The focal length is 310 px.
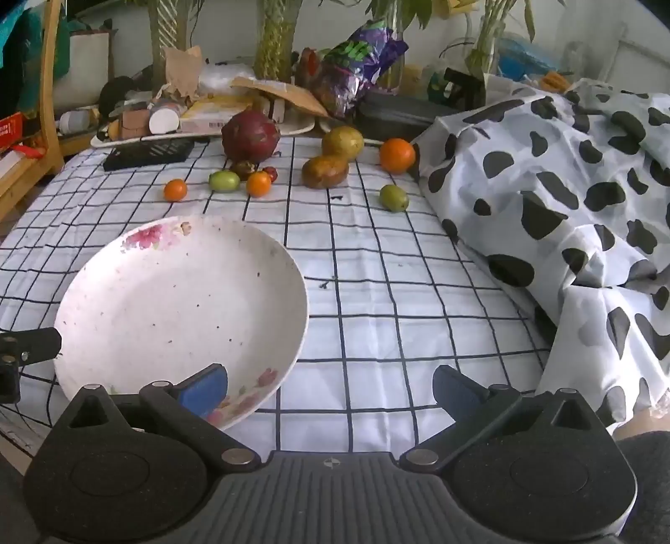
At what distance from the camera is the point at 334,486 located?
0.048m

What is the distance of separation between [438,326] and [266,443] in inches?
6.49

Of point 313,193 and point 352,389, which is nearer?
point 352,389

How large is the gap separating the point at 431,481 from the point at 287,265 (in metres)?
0.206

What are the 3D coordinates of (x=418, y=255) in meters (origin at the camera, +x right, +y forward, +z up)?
(0.090, 0.311, 0.036)

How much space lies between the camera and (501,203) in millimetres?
319

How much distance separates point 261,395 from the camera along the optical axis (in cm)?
17.2

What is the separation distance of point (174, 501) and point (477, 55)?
0.816m

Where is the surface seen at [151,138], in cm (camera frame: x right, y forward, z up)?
(-29.3, 40.8, 25.0)

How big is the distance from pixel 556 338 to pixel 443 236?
0.175 meters

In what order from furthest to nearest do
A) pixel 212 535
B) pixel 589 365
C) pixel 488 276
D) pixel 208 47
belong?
pixel 208 47 → pixel 488 276 → pixel 589 365 → pixel 212 535

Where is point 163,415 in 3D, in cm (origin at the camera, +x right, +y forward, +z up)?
(-4.3, 6.7, -3.1)

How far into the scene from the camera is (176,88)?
406mm

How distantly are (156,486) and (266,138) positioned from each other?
0.397 meters

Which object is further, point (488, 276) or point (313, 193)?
point (313, 193)

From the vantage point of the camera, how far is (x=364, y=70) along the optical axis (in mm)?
441

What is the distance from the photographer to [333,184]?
1.187ft

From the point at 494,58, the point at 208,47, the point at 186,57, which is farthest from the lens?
the point at 208,47

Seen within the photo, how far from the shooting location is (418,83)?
56.9 centimetres

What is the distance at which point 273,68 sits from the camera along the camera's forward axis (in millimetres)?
486

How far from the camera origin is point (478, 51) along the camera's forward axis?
49.5 centimetres

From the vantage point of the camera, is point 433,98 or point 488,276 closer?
point 488,276

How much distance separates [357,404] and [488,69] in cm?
71.4
